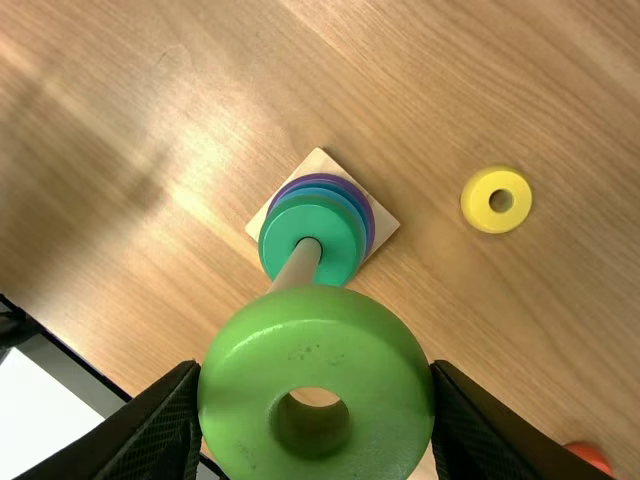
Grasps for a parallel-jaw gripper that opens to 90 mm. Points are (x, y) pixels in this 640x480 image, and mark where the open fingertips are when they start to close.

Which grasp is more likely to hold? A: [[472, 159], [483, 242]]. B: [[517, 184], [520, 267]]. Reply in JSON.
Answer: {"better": "A", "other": "finger_hits_object"}

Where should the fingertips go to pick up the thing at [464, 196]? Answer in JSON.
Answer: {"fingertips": [[476, 243], [507, 153]]}

